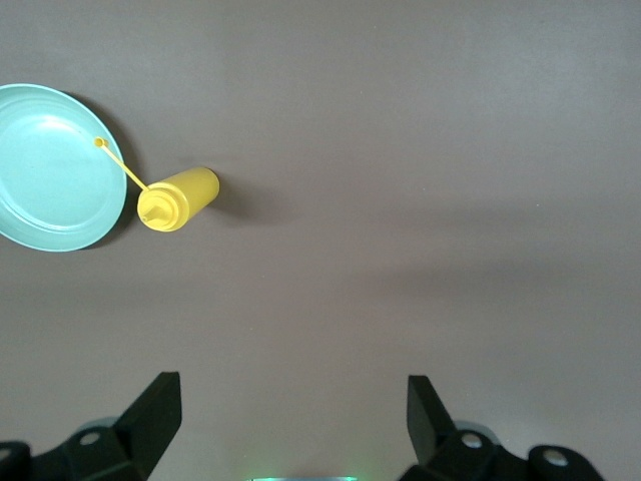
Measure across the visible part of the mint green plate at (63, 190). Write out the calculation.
Actual size ≈ 19.1 cm
Edge pixels: (63, 93), (63, 251)
Size in the image = 251 - 93 = 158 px
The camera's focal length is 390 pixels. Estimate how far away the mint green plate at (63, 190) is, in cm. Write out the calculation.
Distance from the camera = focal length · actual size / size in the image = 390 · 19.1 / 158 = 47.1 cm
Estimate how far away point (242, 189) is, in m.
0.496
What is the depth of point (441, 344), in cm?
57.0
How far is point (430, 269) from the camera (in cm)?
53.6
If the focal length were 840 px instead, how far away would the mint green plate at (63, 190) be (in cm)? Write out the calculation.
Distance from the camera = focal length · actual size / size in the image = 840 · 19.1 / 158 = 101.5 cm
